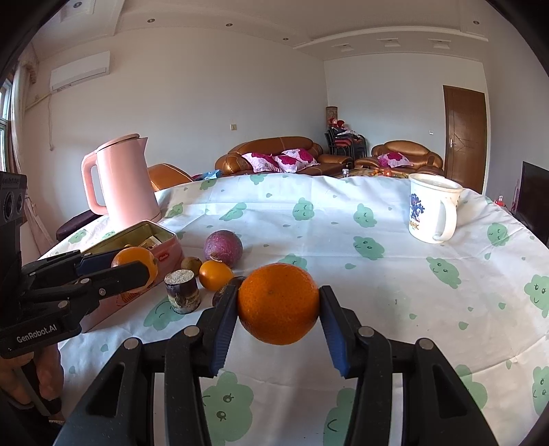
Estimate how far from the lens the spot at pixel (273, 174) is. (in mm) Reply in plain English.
The spot at pixel (273, 174) appears at a camera distance of 479 millimetres.

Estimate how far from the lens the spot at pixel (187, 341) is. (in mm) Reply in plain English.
The spot at pixel (187, 341) appears at a camera distance of 70 millimetres.

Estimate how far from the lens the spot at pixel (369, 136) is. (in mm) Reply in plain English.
The spot at pixel (369, 136) appears at a camera distance of 3655 millimetres.

